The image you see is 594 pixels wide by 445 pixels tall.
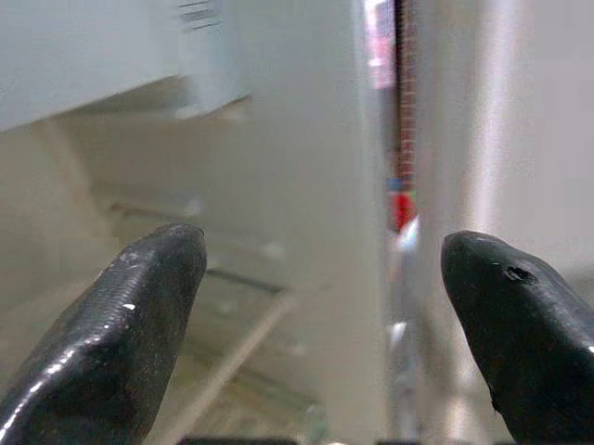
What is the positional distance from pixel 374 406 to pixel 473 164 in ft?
0.92

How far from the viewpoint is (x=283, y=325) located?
0.36 metres

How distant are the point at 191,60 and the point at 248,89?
0.115ft

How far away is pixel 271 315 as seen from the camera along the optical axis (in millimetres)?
320

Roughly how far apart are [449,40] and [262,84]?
0.10 meters

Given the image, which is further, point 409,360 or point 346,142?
point 409,360

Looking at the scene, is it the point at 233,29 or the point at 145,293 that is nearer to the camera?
the point at 145,293

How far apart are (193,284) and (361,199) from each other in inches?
6.23

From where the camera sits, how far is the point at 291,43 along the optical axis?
0.20m

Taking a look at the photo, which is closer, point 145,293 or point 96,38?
point 145,293

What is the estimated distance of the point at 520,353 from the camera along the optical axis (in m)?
0.07

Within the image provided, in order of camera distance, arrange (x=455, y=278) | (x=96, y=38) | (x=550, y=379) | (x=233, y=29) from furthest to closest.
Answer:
(x=233, y=29) > (x=96, y=38) > (x=455, y=278) > (x=550, y=379)

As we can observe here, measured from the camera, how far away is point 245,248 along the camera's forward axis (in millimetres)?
320

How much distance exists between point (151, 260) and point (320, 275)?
0.749 feet

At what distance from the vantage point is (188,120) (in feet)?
0.84

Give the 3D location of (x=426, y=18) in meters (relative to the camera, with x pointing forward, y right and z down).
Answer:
(0.159, 0.053, -0.087)

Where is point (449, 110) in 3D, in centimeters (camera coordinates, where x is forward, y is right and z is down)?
(17.2, 6.8, -5.1)

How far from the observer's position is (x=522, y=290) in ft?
0.23

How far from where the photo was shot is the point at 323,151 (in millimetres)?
227

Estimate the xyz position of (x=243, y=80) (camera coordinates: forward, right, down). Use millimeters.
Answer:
(221, -33, -84)

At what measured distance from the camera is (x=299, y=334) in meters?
0.35

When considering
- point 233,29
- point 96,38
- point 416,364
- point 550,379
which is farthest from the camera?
point 416,364

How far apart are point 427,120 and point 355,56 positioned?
0.05m
